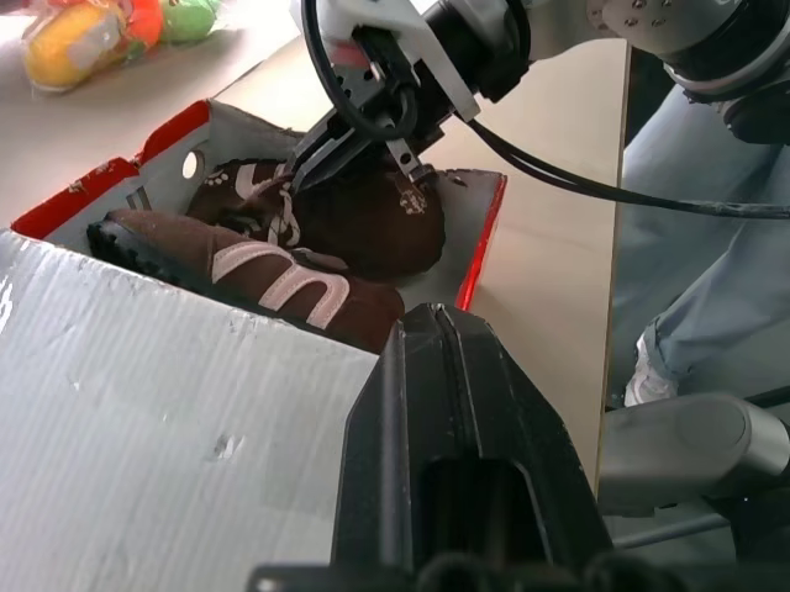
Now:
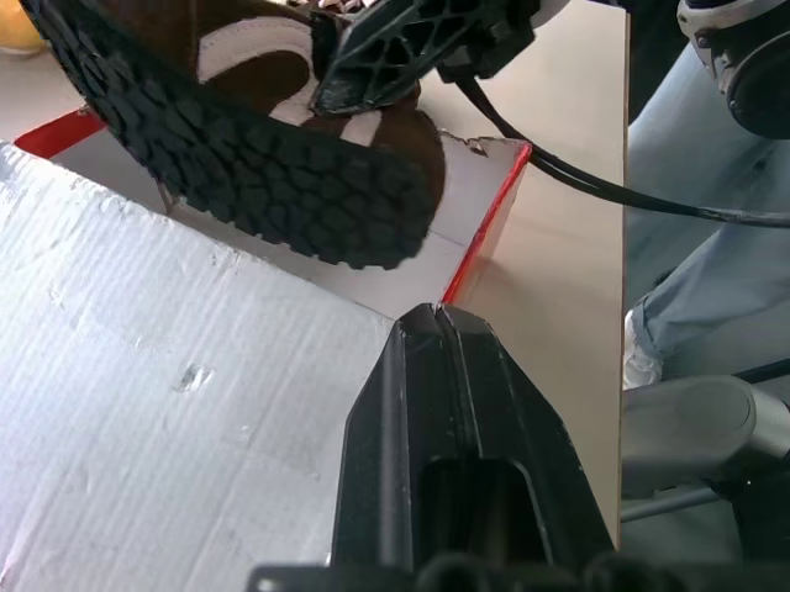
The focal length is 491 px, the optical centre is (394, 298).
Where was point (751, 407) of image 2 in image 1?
[746, 424]
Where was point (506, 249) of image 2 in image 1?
[497, 272]
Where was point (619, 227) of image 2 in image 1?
[608, 249]
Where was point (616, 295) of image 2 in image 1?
[603, 315]
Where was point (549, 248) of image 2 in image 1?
[539, 270]
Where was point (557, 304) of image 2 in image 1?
[544, 324]
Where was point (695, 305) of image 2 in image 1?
[704, 322]
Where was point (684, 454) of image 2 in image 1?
[681, 471]
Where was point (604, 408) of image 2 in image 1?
[587, 424]
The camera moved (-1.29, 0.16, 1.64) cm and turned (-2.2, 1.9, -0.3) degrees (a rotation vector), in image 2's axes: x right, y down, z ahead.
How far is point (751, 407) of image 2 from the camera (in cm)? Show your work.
Match in image 1: (746, 424)
Lens distortion: small
Corrected for the turn = (746, 424) rotated by (2.2, -1.9, 0.3) degrees = (718, 403)
Parallax in x = 718 - 751 = -33 px
Pixels from centre = 718 - 394 = 324 px
Depth = (focal length · move right - pixels from centre · move ahead) / parallax = (491 · (-1.29) - 324 · 1.64) / (-33) = (-633.39 - 531.36) / (-33) = -1164.75 / (-33) = 35.3 cm
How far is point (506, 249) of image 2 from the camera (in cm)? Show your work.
Match in image 1: (497, 272)
Lens distortion: small
Corrected for the turn = (497, 272) rotated by (2.2, -1.9, 0.3) degrees = (481, 254)
Parallax in x = 481 - 506 = -25 px
Pixels from centre = 481 - 394 = 87 px
Depth = (focal length · move right - pixels from centre · move ahead) / parallax = (491 · (-1.29) - 87 · 1.64) / (-25) = (-633.39 - 142.68) / (-25) = -776.07 / (-25) = 31.0 cm
